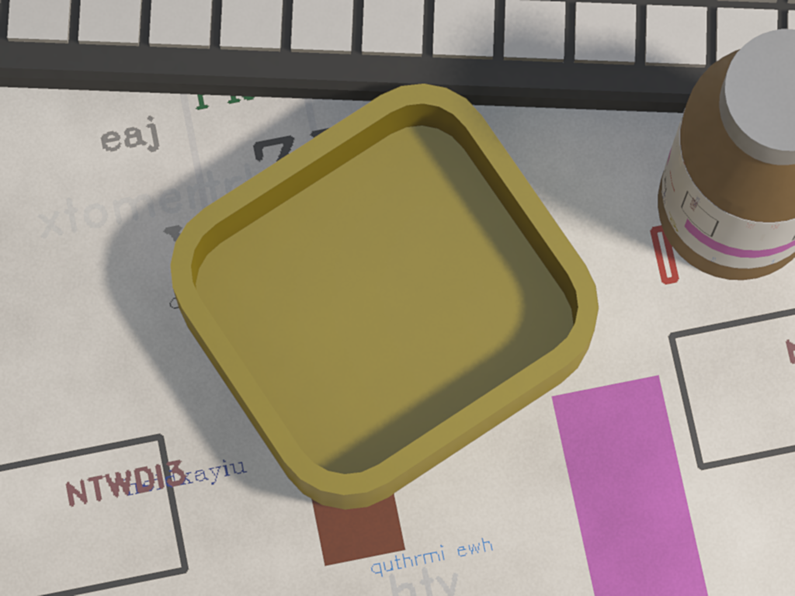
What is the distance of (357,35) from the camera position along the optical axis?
83.8 cm

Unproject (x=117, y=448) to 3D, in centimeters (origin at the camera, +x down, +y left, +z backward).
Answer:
(4.0, 7.4, -82.8)

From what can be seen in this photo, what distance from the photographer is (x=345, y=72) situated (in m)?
0.84

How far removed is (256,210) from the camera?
32.64 inches

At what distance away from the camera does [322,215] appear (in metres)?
0.84

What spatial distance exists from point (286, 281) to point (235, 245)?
0.67 inches

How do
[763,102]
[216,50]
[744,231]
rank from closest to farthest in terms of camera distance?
[763,102] < [744,231] < [216,50]

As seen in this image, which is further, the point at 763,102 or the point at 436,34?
the point at 436,34

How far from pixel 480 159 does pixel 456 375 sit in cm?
5.8

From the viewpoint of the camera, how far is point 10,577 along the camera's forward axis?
82.0 cm

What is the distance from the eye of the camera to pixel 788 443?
82.9cm

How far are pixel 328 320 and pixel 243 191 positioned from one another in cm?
4.3

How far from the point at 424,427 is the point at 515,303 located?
0.137 ft

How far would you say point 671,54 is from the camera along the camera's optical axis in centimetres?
83.4

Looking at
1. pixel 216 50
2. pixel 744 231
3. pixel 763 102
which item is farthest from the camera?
pixel 216 50

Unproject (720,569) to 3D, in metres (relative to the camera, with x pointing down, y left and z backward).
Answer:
(0.072, -0.085, -0.822)

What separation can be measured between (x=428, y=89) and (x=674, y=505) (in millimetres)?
128

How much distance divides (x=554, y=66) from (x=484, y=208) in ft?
0.14

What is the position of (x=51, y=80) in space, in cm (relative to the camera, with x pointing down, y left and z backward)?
(-5.9, 9.3, -83.9)

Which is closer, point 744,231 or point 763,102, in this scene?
point 763,102

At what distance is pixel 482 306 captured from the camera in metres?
0.83

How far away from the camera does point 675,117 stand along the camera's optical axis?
2.783ft

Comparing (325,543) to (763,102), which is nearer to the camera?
(763,102)
